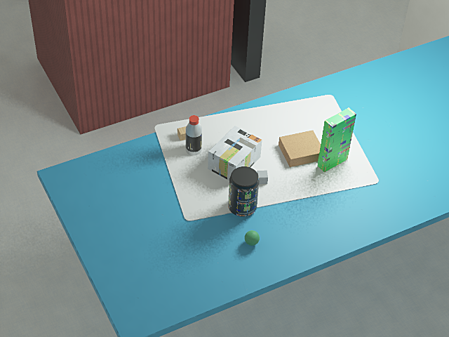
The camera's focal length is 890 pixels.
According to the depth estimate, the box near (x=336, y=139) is 2.6 m from the camera.
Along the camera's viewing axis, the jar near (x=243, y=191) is 2.5 m out.
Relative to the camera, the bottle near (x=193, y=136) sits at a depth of 2.7 m.
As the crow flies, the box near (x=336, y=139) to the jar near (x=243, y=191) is 0.3 m.
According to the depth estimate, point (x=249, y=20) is 3.8 m from the camera.
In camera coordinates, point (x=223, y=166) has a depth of 2.6 m.
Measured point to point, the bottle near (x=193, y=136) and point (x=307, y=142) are 0.4 m apart.
